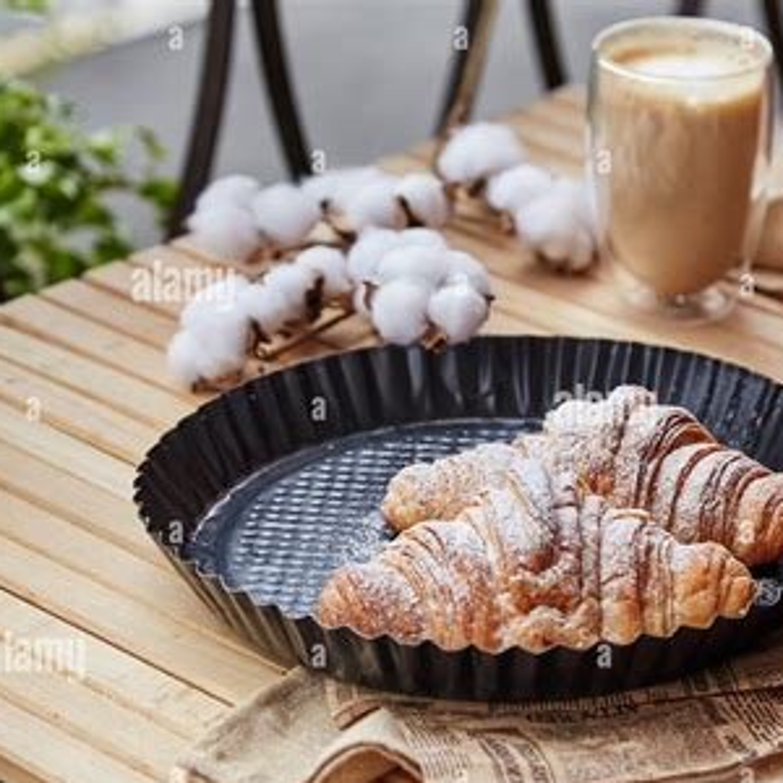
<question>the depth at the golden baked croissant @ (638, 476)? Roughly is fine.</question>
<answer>The golden baked croissant @ (638, 476) sits about 117cm away.</answer>
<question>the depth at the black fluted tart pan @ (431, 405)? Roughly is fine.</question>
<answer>The black fluted tart pan @ (431, 405) sits about 129cm away.</answer>
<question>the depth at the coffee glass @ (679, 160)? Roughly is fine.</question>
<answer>The coffee glass @ (679, 160) sits about 138cm away.</answer>
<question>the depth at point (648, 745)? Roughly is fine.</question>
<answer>Point (648, 745) sits about 111cm away.</answer>
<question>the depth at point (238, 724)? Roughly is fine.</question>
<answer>Point (238, 724) sits about 111cm away.</answer>
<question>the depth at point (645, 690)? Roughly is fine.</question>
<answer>Point (645, 690) sits about 113cm away.</answer>
